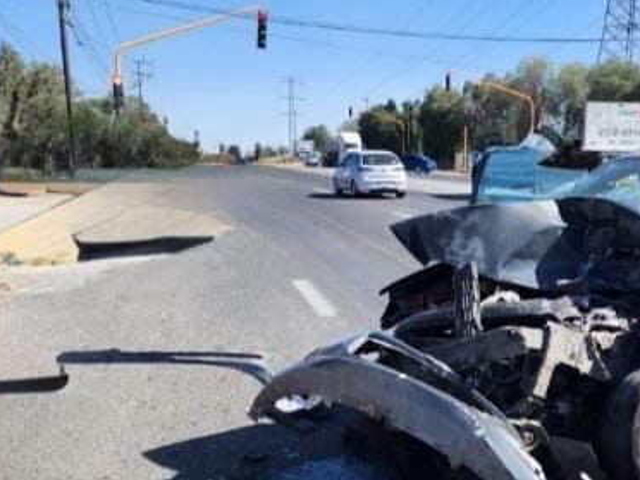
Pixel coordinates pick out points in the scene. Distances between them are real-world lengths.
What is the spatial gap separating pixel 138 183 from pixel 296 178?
1301cm

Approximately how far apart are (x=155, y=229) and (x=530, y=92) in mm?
67588

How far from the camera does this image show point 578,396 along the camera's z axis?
3749 mm

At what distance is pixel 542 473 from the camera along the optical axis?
329cm

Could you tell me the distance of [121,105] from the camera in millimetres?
38727

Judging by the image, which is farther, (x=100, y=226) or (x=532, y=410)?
(x=100, y=226)

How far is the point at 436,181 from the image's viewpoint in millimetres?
47483

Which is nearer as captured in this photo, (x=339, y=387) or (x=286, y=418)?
(x=339, y=387)

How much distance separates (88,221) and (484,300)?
16527mm

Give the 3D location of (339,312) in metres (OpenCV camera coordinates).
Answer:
(0.20, 0.71, 8.67)

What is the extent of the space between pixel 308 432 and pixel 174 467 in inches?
29.2

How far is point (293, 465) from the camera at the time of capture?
14.9 ft

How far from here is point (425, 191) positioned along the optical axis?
33509 mm

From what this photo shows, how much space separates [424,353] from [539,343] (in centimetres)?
54

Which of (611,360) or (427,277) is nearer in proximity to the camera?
(611,360)

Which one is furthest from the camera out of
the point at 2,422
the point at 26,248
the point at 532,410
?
the point at 26,248

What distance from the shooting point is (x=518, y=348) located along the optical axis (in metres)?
3.62

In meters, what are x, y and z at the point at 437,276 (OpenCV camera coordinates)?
(0.69, 0.21, 5.13)

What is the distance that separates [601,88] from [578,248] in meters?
71.8

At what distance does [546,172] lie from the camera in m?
11.8

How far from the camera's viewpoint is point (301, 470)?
4472mm

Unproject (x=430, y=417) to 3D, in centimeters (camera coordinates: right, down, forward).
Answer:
(44, 70, 342)

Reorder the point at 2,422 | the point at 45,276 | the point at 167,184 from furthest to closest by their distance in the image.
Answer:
the point at 167,184, the point at 45,276, the point at 2,422
